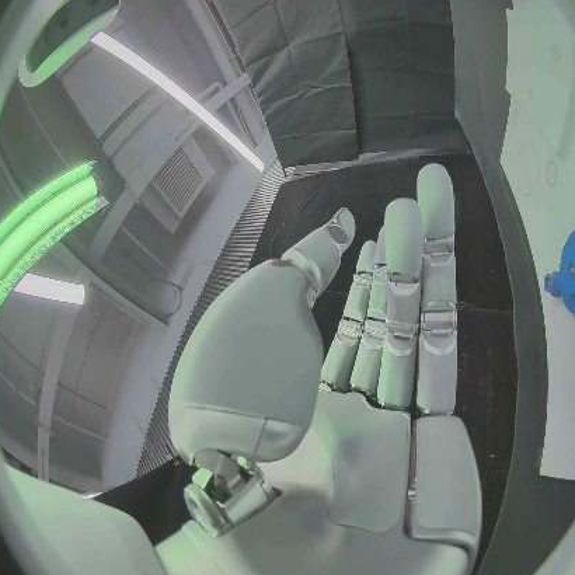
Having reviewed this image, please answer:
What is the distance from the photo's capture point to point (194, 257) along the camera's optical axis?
1631 mm

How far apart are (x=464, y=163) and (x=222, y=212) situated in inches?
78.78

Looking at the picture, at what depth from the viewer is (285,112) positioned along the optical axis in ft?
3.70

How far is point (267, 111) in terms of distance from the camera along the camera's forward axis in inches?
45.97

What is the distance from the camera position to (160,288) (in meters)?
1.50

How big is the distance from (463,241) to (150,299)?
7.024 ft

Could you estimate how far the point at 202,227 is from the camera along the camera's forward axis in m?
1.73

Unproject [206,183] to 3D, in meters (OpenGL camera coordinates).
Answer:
(-0.845, 0.845, -1.765)

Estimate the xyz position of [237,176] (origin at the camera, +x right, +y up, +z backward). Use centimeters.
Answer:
(-57.0, 98.0, -194.6)

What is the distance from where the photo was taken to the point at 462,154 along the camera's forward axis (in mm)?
712

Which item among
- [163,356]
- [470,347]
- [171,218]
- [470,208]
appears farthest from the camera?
[171,218]

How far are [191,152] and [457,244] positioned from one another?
85.73 inches

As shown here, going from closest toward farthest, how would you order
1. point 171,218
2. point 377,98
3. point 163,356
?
point 377,98 < point 163,356 < point 171,218

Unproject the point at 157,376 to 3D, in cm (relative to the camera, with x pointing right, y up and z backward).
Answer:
(-103.4, -55.8, -126.7)

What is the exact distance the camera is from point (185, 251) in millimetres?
1640

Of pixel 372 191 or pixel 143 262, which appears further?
pixel 143 262

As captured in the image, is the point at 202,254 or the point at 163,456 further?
the point at 202,254

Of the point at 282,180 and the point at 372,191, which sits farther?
the point at 282,180

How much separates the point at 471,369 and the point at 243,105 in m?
3.18

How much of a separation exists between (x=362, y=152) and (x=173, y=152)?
1.64m

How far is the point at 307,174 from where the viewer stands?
4.297 feet

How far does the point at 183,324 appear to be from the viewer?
135.2cm

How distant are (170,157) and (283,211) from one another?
48.97 inches
